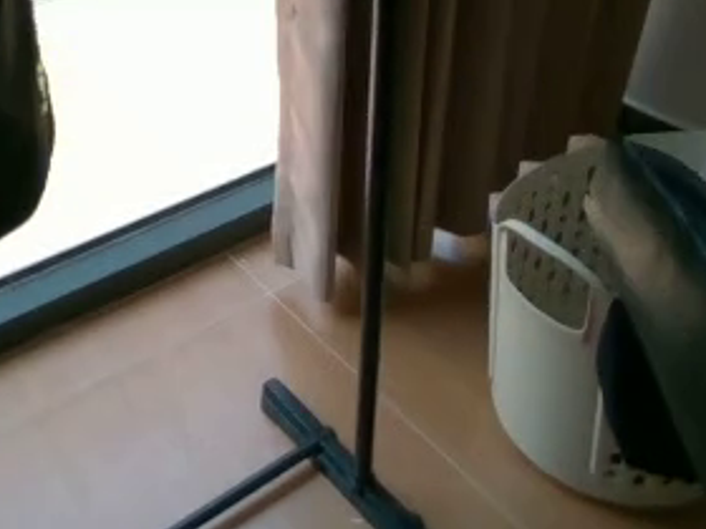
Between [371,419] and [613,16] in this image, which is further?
[613,16]

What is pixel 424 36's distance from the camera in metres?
1.058

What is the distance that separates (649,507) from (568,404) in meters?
0.209

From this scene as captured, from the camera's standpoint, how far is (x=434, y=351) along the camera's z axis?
1.304 meters

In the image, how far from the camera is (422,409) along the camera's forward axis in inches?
47.83

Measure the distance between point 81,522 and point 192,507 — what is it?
5.64 inches

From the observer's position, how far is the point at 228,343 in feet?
4.237

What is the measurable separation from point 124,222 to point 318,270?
14.51 inches

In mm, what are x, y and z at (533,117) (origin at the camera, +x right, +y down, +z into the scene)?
(274, -232, 1313)

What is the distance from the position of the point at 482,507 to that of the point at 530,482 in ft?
0.254

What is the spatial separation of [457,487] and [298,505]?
0.209 m

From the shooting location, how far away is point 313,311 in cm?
135.7

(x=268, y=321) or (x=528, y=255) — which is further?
(x=268, y=321)

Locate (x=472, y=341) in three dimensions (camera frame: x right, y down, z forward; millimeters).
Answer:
(178, 116, 1323)

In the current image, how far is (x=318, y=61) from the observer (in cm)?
116.6

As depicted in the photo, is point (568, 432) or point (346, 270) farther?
point (346, 270)

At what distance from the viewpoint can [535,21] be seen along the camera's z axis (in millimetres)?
1158

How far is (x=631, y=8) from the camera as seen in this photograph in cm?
136.2

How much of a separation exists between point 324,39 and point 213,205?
0.459 m

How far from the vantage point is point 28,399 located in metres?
1.179

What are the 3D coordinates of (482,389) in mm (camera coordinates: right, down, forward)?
(182, 179, 1251)
